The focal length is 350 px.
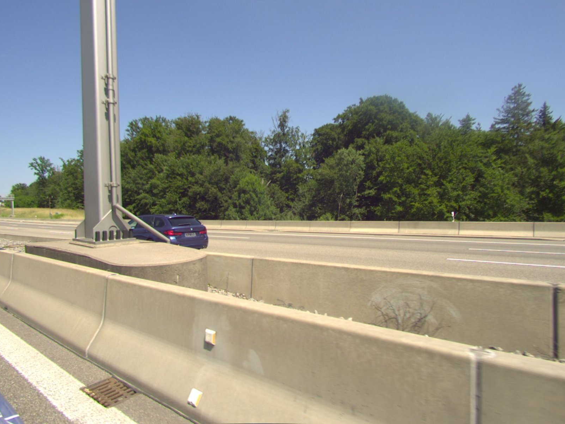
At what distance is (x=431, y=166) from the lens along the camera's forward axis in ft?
174

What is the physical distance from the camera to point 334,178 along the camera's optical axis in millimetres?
59354

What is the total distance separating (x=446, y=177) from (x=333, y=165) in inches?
732

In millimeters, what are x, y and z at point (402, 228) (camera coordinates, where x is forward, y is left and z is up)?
(23360, -7767, -1065)

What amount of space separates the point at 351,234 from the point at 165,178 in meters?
52.1

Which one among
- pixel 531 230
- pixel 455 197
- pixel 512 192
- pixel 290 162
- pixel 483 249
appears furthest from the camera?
pixel 290 162

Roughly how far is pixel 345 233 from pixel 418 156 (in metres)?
32.5

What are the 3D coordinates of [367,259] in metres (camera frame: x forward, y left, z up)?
(11.27, -2.65, -1.45)

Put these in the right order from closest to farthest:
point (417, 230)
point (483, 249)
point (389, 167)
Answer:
point (483, 249)
point (417, 230)
point (389, 167)

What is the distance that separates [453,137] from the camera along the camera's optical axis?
166 feet

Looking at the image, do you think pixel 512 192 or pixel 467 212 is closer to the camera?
pixel 512 192

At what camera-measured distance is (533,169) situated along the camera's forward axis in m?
45.1

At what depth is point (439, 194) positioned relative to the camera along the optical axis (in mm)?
51685

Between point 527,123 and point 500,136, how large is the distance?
4328mm

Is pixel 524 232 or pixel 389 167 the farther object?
pixel 389 167

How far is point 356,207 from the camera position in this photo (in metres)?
56.6

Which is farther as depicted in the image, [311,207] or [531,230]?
[311,207]

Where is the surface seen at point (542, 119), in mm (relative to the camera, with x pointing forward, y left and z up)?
(67820, -47934, 16499)

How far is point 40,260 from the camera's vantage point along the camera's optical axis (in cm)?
898

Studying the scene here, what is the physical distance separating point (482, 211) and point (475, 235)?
32414mm

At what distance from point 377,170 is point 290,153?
21388 mm

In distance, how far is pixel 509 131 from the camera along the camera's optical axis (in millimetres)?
51987

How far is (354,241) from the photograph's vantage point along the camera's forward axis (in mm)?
18384
